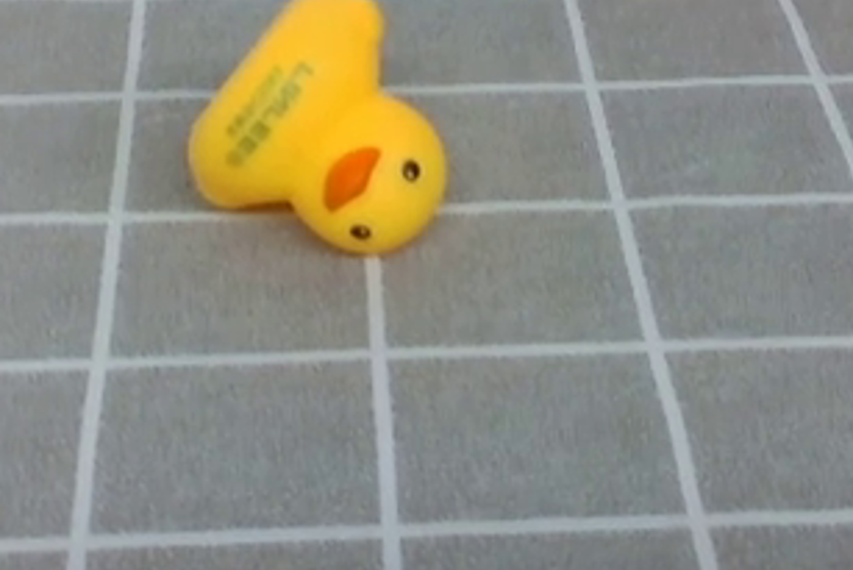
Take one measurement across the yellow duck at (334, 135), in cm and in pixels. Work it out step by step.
True span: about 4.4 cm
Opposite edges: (243, 63), (433, 213)
Apparent span = sqrt((433 - 243)^2 + (213 - 63)^2) = 242 px
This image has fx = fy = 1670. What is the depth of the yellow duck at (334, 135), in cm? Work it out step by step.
Depth = focal length * true span / apparent span = 1670 * 4.4 / 242 = 30.4 cm
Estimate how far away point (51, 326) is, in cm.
30.5
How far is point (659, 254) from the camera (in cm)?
32.1
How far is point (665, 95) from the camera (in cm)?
36.1
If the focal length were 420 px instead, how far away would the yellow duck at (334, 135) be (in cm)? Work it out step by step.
Depth = focal length * true span / apparent span = 420 * 4.4 / 242 = 7.6 cm
